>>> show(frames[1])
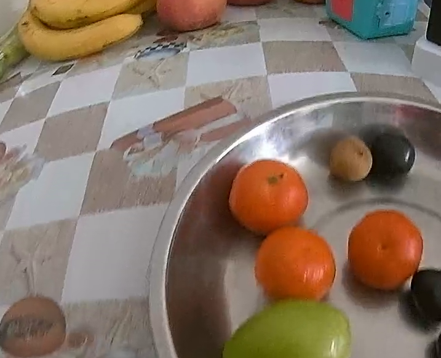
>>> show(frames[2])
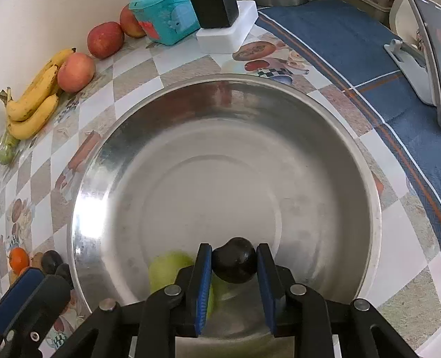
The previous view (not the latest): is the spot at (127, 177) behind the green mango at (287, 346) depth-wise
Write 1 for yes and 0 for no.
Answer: 1
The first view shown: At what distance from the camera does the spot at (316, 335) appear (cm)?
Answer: 13
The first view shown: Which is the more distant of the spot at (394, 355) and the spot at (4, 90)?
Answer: spot at (4, 90)
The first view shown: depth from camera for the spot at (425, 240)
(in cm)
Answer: 18
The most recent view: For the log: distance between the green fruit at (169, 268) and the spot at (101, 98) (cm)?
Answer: 25
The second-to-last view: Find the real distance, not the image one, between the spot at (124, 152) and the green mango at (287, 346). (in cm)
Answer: 19
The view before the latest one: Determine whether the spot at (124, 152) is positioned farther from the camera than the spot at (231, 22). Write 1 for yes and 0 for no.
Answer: 0
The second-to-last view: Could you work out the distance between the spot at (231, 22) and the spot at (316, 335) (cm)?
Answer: 35
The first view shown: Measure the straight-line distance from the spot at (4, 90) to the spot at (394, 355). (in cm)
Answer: 46
